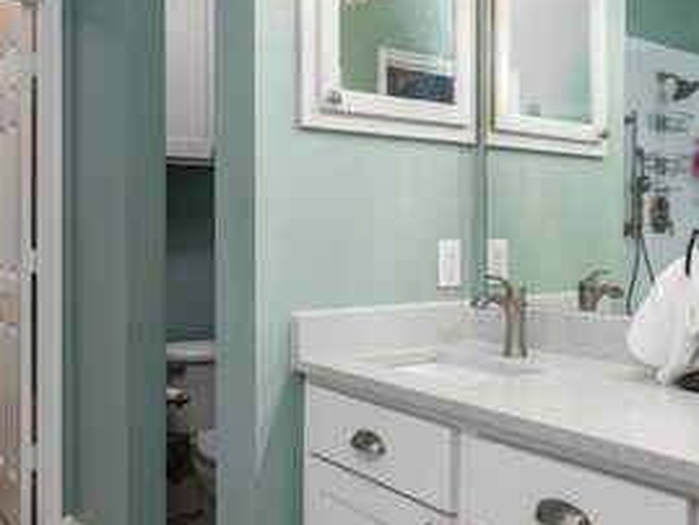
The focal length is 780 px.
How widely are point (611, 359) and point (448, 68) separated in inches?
34.2

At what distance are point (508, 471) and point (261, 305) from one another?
0.71m

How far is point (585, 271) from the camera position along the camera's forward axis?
1.90 m

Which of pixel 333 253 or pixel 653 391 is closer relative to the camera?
pixel 653 391

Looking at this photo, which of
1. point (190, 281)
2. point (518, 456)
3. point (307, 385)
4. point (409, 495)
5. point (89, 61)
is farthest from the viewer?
point (190, 281)

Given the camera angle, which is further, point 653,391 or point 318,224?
point 318,224

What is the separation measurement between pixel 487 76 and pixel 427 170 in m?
0.33

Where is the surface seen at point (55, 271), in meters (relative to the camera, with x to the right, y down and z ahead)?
(-1.05, 0.03, 2.88)

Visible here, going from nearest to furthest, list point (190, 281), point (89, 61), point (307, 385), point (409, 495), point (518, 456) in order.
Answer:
point (518, 456) < point (409, 495) < point (307, 385) < point (89, 61) < point (190, 281)

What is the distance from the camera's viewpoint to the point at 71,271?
115 inches

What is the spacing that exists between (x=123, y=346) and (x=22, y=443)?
781mm

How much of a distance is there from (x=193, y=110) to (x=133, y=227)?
0.68 metres

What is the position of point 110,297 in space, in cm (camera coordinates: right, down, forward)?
(-78, 11, 261)

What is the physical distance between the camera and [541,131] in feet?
6.65

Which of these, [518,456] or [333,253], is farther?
[333,253]

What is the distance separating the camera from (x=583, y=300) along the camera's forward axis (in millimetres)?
1905

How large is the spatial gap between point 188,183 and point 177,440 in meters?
1.10

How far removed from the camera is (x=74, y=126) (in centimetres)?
289

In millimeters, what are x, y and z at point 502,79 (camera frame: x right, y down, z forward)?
(421, -499, 2094)

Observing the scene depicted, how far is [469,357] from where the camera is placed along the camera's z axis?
1.91 metres

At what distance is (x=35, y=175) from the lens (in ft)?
9.60

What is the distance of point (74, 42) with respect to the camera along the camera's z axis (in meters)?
2.90

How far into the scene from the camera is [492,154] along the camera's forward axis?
2.11 meters
